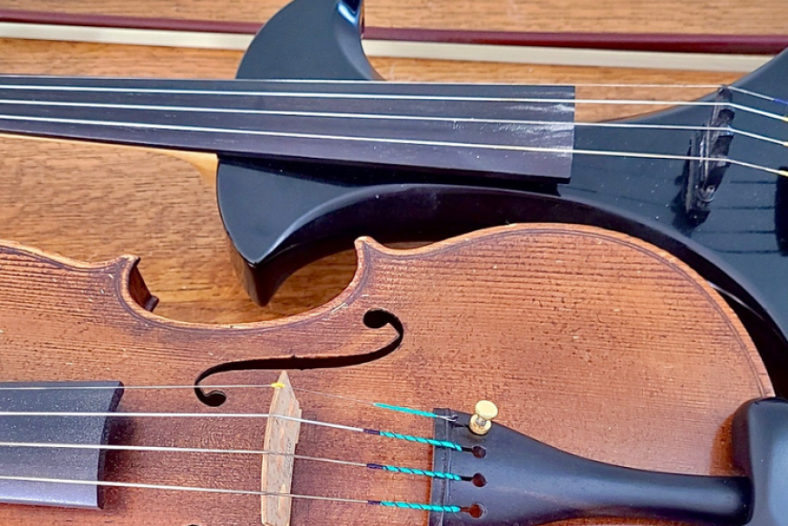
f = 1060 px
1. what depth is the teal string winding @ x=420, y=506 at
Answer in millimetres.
about 313 millimetres
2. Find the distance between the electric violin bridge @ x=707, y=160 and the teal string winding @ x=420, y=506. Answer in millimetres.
about 154 millimetres
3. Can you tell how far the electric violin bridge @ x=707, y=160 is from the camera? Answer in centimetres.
about 36.4 centimetres
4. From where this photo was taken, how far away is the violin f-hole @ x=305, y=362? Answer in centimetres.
about 34.3 centimetres
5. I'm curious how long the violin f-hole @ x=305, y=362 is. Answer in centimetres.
about 7.0 centimetres
